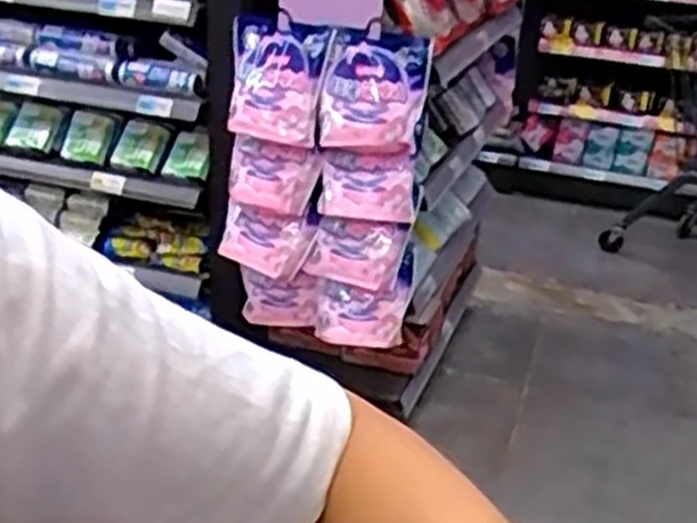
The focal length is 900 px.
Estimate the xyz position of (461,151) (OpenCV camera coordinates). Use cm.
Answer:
(27.4, -26.7, 218.6)

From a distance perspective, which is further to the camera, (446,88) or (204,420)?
(446,88)

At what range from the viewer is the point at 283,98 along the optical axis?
70.52 inches

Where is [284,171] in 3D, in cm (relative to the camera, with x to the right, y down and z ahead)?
(-12.8, -18.0, 183.1)

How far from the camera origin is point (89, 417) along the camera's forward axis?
10.28 inches

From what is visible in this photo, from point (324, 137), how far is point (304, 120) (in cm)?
5.4

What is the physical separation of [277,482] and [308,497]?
0.047 ft

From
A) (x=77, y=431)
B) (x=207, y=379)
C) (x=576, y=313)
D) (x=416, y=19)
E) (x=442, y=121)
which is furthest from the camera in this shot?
(x=576, y=313)

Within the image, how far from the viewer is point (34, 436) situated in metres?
0.252

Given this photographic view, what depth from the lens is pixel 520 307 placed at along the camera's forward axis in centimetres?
281.0

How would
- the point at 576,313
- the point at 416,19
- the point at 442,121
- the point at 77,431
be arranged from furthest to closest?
the point at 576,313 > the point at 442,121 > the point at 416,19 > the point at 77,431

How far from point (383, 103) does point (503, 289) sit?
3.999ft

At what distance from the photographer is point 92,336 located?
10.45 inches

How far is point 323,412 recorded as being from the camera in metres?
0.320

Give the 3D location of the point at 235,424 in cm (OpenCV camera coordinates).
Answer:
(-3.6, 5.3, 29.2)

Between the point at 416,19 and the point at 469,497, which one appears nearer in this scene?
the point at 469,497

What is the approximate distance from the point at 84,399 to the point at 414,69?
157.9 cm

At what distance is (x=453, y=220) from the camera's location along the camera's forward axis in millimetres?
2185

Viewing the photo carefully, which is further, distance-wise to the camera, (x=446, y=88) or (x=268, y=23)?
(x=446, y=88)

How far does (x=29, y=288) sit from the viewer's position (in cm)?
25.6

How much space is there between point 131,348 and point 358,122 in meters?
1.530

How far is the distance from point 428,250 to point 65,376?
1.941 m

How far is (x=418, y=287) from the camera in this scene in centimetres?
202.9
